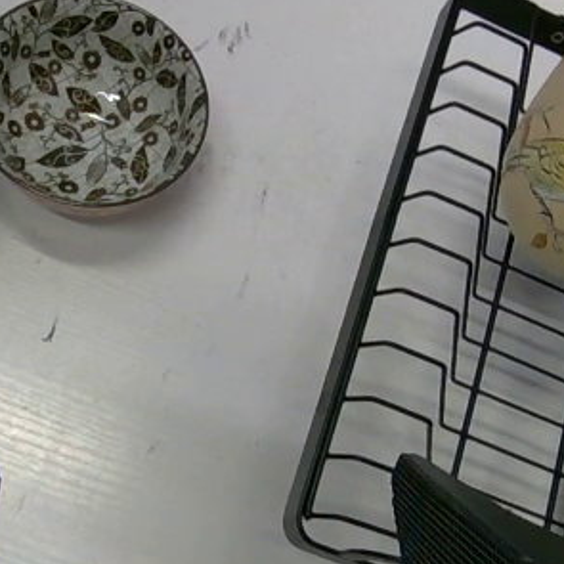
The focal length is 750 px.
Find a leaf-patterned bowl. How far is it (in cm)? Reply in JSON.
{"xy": [85, 94], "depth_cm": 40.8}
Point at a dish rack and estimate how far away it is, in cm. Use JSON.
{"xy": [494, 371], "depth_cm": 43.3}
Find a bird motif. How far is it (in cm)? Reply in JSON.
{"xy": [561, 173], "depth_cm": 29.7}
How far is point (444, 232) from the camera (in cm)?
44.9
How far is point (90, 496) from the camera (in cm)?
37.1
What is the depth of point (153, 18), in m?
0.376
